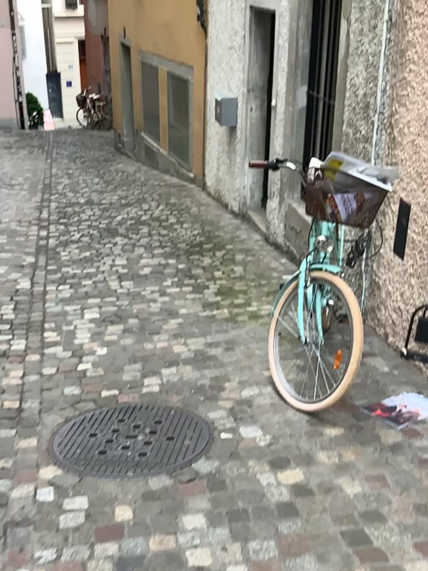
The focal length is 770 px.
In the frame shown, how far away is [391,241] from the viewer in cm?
412

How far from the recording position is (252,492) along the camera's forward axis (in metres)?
2.82

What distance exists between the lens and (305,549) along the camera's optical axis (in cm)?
246

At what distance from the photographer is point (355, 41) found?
4.51 m

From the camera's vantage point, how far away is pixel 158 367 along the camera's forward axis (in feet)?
13.2

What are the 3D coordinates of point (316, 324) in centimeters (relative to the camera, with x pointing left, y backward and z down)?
(-57, -431, 22)

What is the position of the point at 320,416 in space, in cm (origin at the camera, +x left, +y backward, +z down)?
(-47, -338, 58)

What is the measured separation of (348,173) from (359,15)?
1.51m

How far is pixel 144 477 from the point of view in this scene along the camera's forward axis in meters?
2.96

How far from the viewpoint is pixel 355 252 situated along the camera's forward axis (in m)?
4.73

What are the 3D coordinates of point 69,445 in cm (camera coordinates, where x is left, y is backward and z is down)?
(62, -325, 69)

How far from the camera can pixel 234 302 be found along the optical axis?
4.88 metres

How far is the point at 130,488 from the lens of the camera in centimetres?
288
